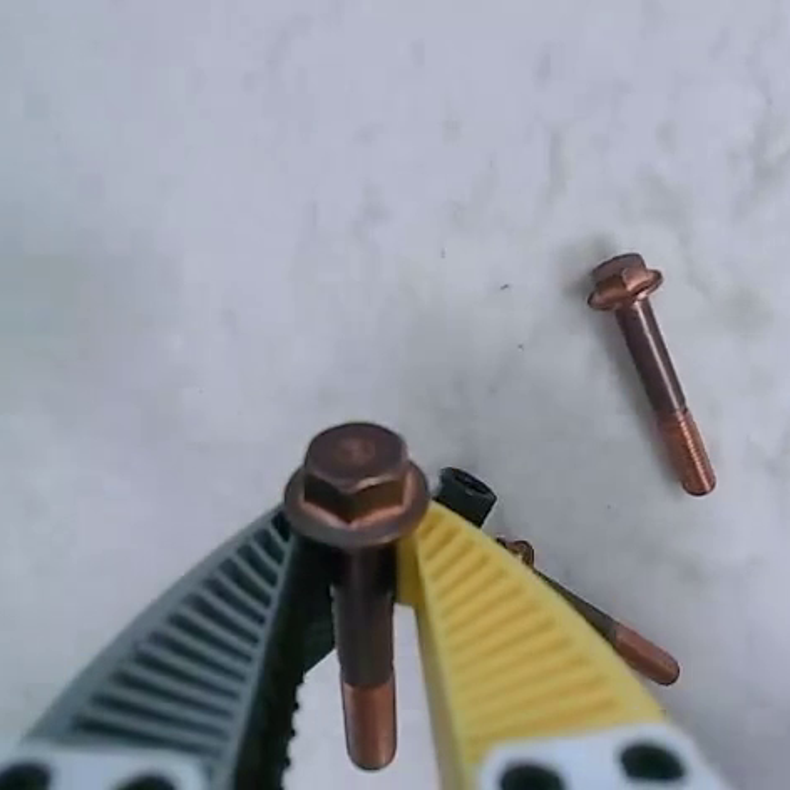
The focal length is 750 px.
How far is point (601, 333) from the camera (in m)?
0.212
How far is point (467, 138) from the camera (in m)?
0.199
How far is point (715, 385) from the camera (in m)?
0.214
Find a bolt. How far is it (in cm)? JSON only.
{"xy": [623, 278], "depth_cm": 20.2}
